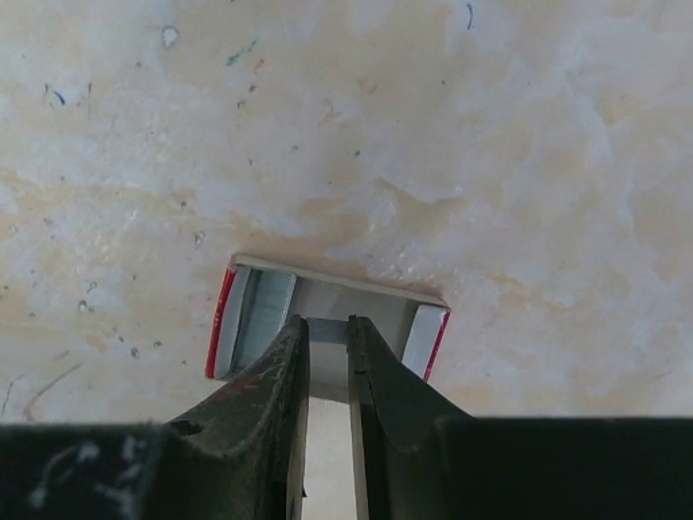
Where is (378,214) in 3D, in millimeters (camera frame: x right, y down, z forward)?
(10, -14, 160)

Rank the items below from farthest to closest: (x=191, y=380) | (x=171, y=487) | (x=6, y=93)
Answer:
(x=191, y=380)
(x=6, y=93)
(x=171, y=487)

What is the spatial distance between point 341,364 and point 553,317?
0.072 m

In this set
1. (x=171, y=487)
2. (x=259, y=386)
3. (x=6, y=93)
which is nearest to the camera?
(x=171, y=487)

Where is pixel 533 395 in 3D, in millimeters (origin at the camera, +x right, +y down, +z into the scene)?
(65, 47, 182)

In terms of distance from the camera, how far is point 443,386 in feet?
0.582

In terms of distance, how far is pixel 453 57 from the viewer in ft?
0.490

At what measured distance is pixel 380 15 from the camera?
14.5 cm

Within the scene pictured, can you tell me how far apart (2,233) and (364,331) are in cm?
10.9

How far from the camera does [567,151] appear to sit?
16.0 centimetres

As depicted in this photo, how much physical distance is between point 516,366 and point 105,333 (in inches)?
5.25

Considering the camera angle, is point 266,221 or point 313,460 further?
point 313,460

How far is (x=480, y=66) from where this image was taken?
0.151 m

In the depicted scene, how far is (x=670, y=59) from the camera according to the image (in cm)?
15.5

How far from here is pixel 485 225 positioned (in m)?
0.164

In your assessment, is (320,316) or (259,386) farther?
(320,316)

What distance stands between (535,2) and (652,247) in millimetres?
87

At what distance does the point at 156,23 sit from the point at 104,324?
0.089 metres

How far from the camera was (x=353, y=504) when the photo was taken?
0.610ft

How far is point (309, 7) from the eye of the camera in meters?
0.142

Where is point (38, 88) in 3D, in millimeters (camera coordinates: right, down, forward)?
(-84, -47, 141)

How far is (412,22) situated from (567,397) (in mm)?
134

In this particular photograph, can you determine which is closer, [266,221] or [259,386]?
[259,386]
